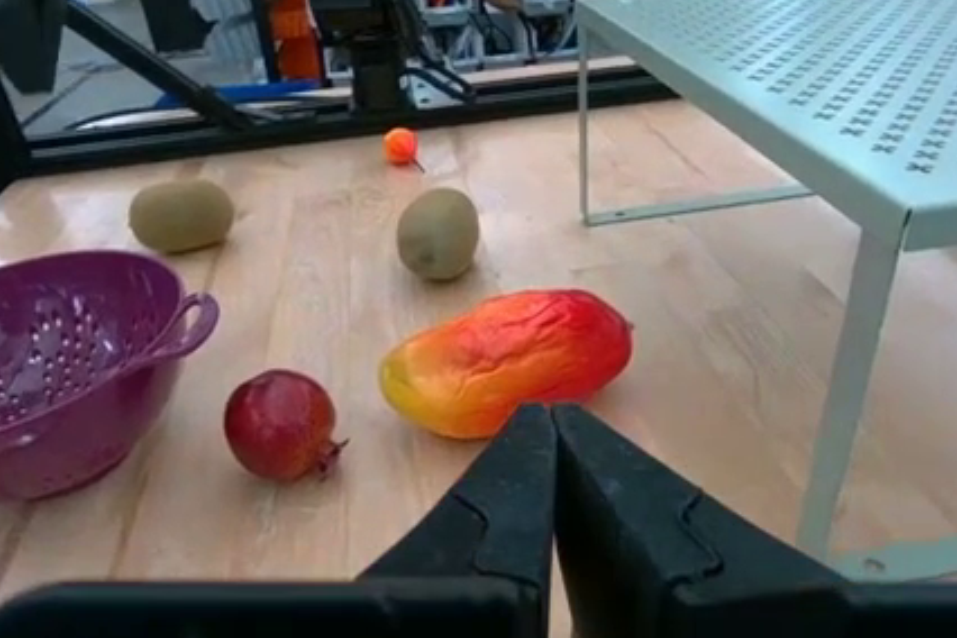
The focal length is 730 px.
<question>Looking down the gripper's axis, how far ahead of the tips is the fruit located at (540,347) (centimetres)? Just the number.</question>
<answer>20.8</answer>
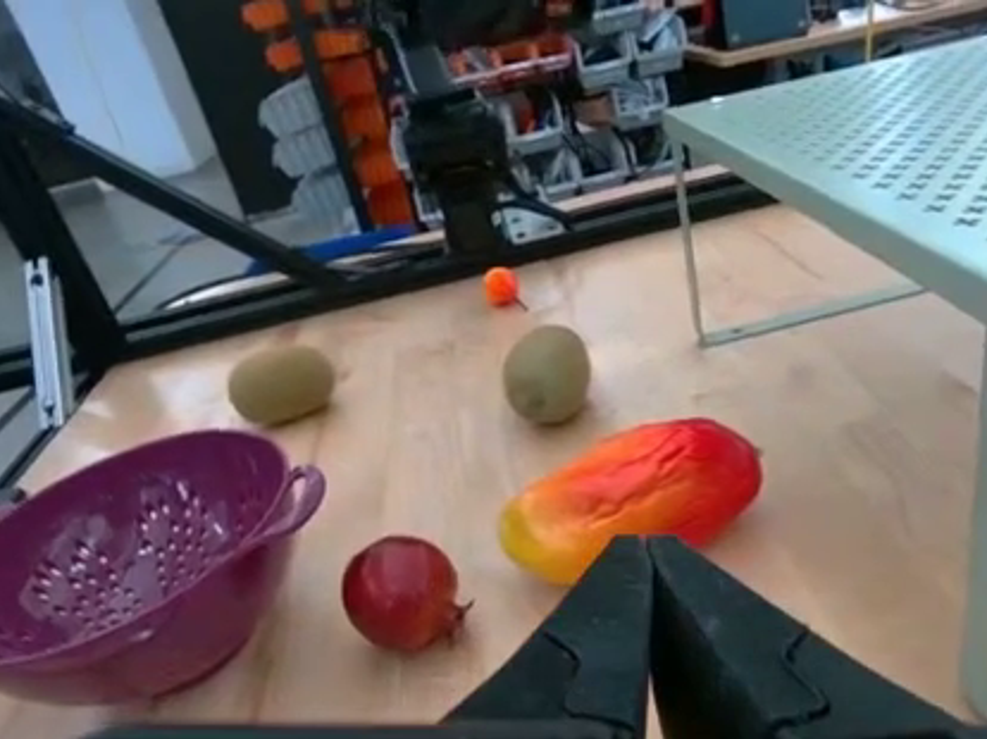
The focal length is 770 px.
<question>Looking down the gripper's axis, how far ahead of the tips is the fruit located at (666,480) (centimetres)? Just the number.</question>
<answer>20.7</answer>
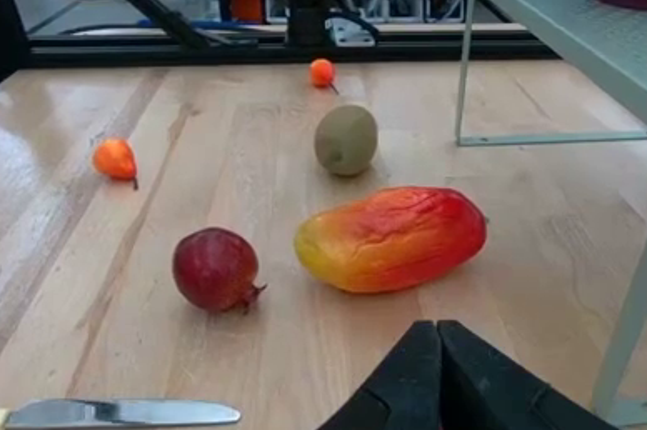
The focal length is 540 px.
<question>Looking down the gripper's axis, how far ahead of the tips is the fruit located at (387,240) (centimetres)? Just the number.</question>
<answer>20.3</answer>
